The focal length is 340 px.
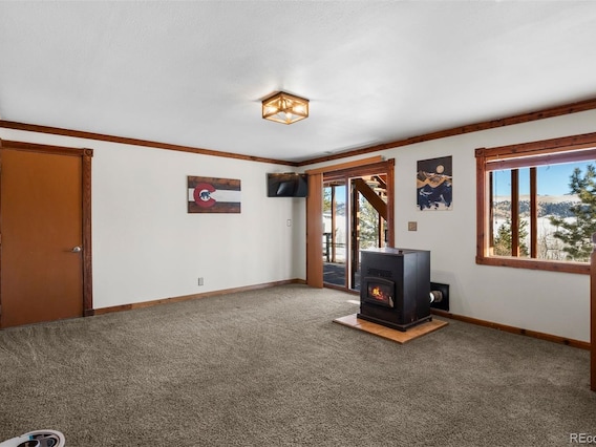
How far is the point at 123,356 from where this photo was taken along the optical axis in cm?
322

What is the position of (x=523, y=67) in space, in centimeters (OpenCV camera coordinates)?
(176, -122, 262)

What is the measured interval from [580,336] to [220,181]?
205 inches

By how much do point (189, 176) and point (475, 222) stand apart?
4251 millimetres

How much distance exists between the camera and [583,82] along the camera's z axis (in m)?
2.88

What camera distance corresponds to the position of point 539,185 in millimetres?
3923

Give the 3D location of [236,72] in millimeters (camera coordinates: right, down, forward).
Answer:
(-496, -1218, 2733)

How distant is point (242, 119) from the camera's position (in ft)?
13.1

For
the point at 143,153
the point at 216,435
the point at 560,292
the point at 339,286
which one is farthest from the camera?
the point at 339,286

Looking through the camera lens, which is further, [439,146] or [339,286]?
[339,286]

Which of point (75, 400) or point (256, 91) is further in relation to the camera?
point (256, 91)

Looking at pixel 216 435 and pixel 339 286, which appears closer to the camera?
pixel 216 435

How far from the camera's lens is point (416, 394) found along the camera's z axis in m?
2.49

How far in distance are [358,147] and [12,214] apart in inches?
190

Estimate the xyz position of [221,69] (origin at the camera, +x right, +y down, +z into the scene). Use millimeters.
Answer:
(-603, -1221, 2686)

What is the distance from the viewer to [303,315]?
456 centimetres

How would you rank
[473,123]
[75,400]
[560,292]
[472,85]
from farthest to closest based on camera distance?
[473,123] → [560,292] → [472,85] → [75,400]

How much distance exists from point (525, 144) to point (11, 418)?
5.17 metres

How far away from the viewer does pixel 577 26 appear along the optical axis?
2.08m

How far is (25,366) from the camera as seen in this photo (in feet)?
9.85

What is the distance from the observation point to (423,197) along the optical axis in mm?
4759

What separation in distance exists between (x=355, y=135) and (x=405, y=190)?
3.64 feet

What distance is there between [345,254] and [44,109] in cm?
470
